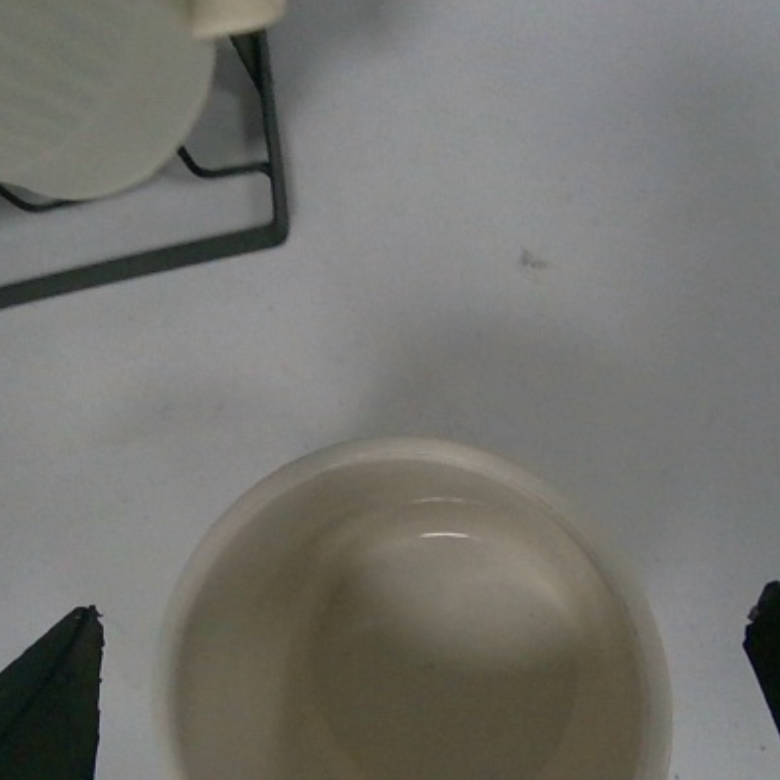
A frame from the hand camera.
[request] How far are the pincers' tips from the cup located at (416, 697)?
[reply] 5.4 in.
